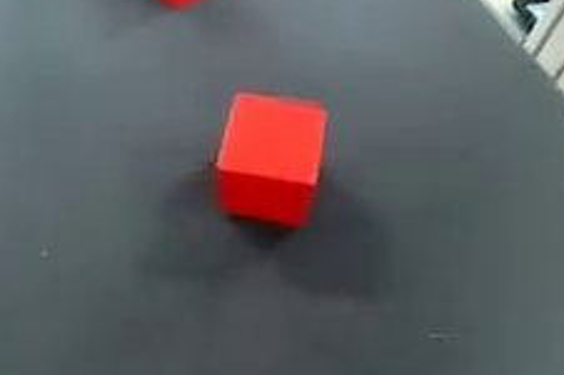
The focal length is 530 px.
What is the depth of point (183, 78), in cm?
20.8
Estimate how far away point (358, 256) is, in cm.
18.0
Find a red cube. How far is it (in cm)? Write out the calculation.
Pixel: (268, 166)
Endpoints: (221, 152), (317, 167)
Size in pixels = sqrt((317 - 221)^2 + (167 - 152)^2) = 97 px
True size: about 3.0 cm
Depth = focal length * true size / size in pixels = 530 * 3.0 / 97 = 16.4 cm
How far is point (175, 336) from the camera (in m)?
0.17
